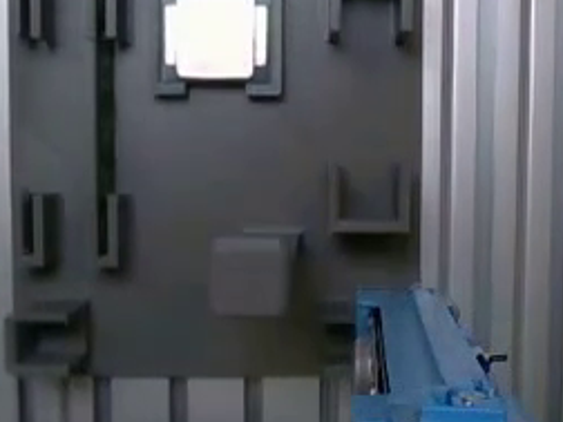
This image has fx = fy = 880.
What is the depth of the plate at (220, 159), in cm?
44.3
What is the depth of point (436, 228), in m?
0.46
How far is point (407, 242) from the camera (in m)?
0.45
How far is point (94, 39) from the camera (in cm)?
42.5
